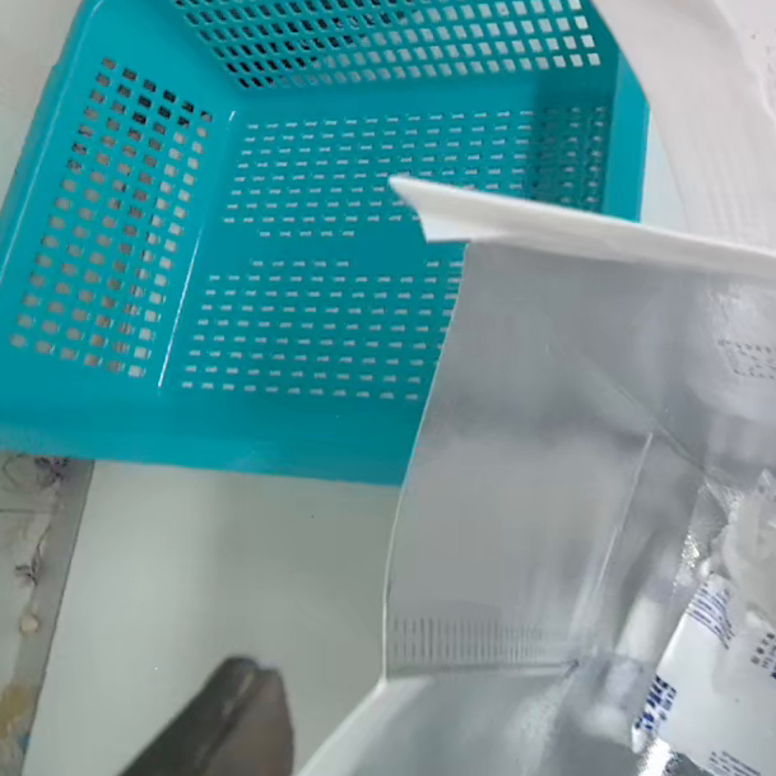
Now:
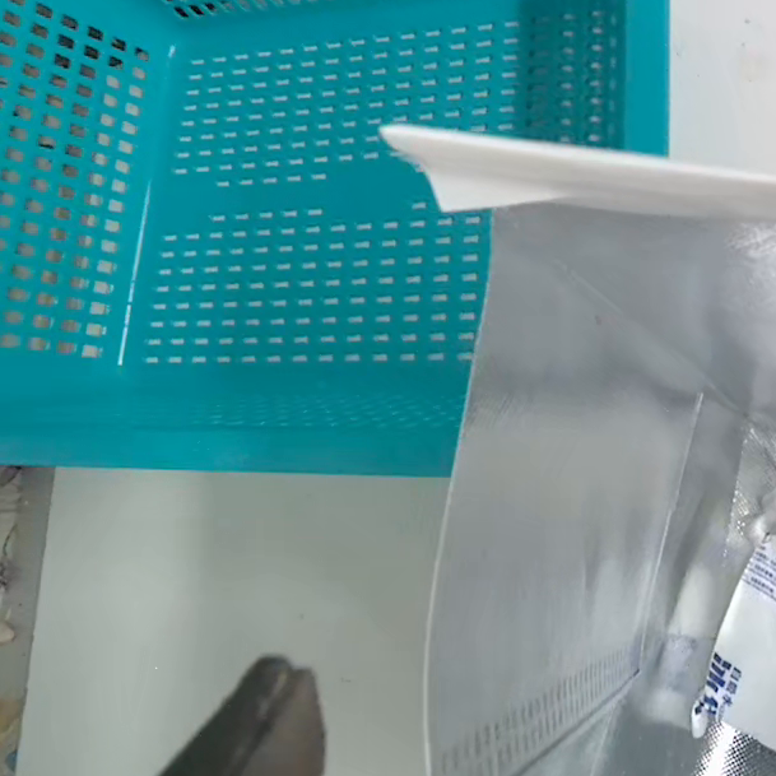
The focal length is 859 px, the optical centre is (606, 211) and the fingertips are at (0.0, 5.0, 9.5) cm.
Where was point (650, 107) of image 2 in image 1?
[627, 184]
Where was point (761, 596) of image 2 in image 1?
[699, 627]
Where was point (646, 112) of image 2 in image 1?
[623, 188]
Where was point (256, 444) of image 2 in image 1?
[273, 452]
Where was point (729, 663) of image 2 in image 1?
[667, 683]
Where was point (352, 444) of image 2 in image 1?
[357, 458]
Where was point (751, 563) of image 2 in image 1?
[694, 598]
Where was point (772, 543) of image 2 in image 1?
[715, 581]
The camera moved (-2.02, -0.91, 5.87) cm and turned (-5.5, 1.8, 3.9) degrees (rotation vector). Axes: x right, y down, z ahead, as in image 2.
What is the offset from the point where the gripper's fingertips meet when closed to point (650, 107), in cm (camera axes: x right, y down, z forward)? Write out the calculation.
Same point in image 1: (627, 184)
Lens distortion: small
With the camera's turn undone = (627, 184) rotated by (5.5, -1.8, -3.9) degrees = (595, 101)
Disparity in x = 595 - 650 = -55 px
Pixels from centre = 595 - 606 = -11 px
Depth = (focal length × move right - pixels from centre × move ahead) / disparity = (859 × (-2.02) - (-11) × 5.87) / (-55) = (-1735.18 - (-64.57)) / (-55) = -1670.61 / (-55) = 30.4 cm
Right of the camera ≈ 1.6 cm
Down from the camera ≈ -3.5 cm
From the fingertips = (right, down, depth) - fingertips = (1.6, -3.5, 30.4) - (0.0, 5.0, 9.5) = (1.6, -8.5, 20.9) cm
Between the fingers? no
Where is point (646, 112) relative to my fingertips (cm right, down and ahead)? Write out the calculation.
Same point in image 1: (623, 188)
Lens distortion: small
With the camera's turn undone = (623, 188) rotated by (5.5, -1.8, -3.9) degrees = (592, 105)
Disparity in x = 592 - 646 = -54 px
Pixels from centre = 592 - 606 = -14 px
Depth = (focal length × move right - pixels from centre × move ahead) / disparity = (859 × (-2.02) - (-14) × 5.87) / (-54) = (-1735.18 - (-82.18)) / (-54) = -1653 / (-54) = 30.6 cm
Right of the camera ≈ 1.4 cm
Down from the camera ≈ -3.3 cm
From the fingertips = (right, down, depth) - fingertips = (1.4, -3.3, 30.6) - (0.0, 5.0, 9.5) = (1.4, -8.3, 21.1) cm
Between the fingers? no
